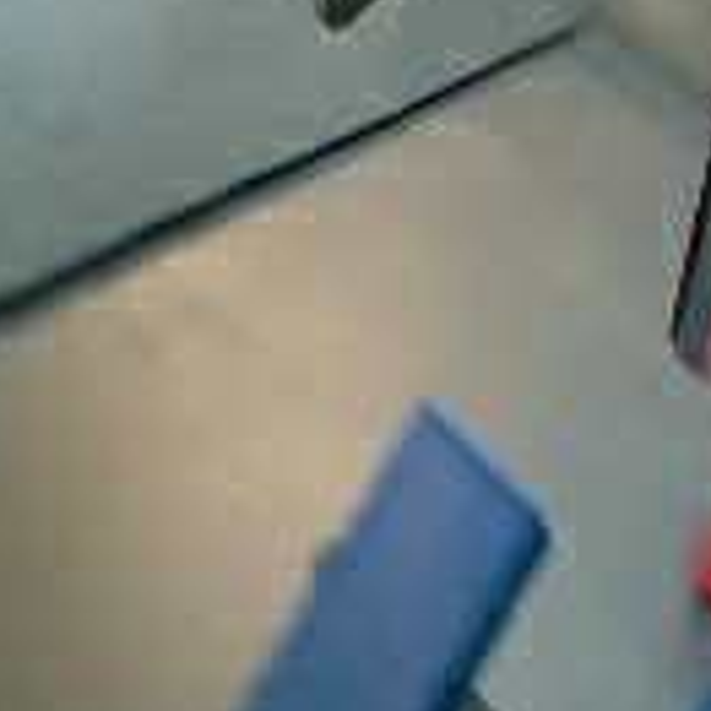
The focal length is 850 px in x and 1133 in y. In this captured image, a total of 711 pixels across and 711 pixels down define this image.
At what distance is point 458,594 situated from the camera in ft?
0.530

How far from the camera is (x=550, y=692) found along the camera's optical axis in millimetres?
251

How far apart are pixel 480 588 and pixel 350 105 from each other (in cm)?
27.8

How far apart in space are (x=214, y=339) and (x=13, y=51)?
0.102m

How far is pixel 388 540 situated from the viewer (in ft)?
0.552

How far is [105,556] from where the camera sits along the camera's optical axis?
0.254 metres

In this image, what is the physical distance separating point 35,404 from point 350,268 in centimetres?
12.8

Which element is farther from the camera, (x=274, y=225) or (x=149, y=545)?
(x=274, y=225)

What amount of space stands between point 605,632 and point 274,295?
0.509ft

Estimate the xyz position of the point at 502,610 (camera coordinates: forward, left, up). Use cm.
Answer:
(16.6, -2.9, -3.8)

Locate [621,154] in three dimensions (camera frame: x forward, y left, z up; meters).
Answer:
(0.468, -0.152, 0.087)

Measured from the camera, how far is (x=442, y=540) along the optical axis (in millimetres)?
165

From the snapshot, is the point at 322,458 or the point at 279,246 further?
the point at 279,246

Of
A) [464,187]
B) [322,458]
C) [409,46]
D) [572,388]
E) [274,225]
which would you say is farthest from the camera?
[409,46]

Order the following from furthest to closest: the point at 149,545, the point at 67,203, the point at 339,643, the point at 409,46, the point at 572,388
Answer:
the point at 409,46
the point at 572,388
the point at 67,203
the point at 149,545
the point at 339,643

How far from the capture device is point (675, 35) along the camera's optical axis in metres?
0.531

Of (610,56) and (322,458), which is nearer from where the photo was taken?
(322,458)

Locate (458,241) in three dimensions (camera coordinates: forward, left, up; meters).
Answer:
(0.382, -0.047, 0.039)

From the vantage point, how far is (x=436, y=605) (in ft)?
0.533

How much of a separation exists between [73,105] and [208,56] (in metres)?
0.063

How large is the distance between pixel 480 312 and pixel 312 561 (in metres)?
0.126

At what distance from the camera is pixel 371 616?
6.52 inches

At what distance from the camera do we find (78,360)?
296mm
